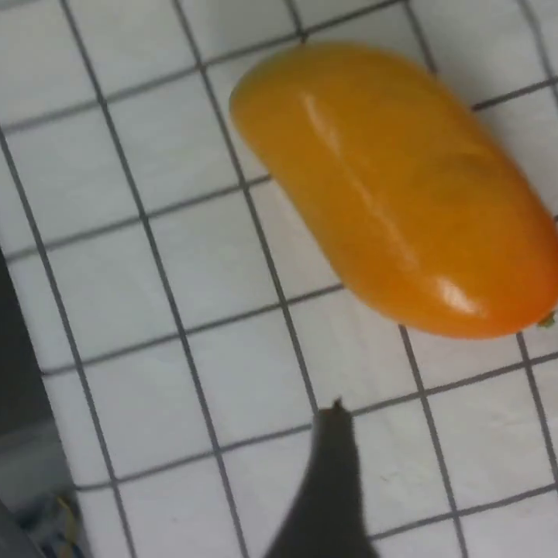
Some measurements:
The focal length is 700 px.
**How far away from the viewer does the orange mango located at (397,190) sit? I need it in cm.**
Around 22.2 cm.

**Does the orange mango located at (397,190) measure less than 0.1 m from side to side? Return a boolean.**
True

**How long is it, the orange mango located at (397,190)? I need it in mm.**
Roughly 116 mm at its longest.

